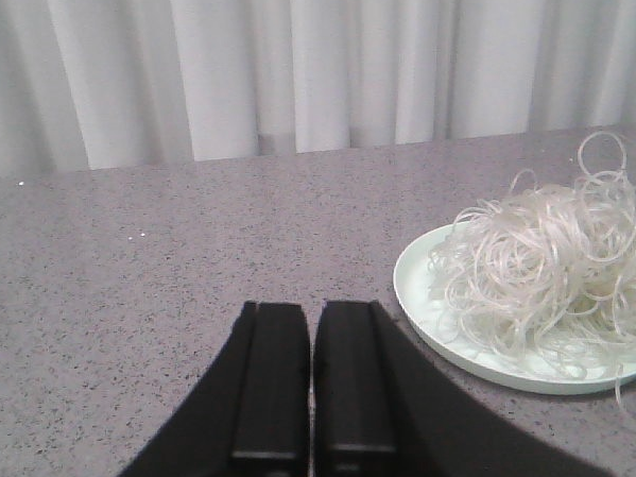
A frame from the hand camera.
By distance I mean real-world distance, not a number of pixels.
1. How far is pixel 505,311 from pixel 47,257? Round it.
About 40 cm, straight-line.
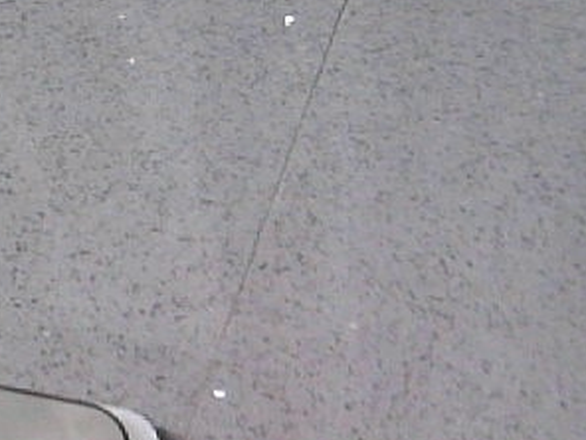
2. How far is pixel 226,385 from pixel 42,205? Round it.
About 13 cm, straight-line.
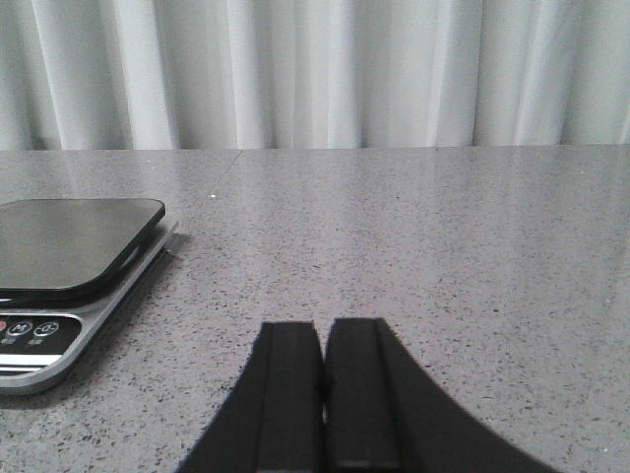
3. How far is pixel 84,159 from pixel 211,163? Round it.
About 18 cm, straight-line.
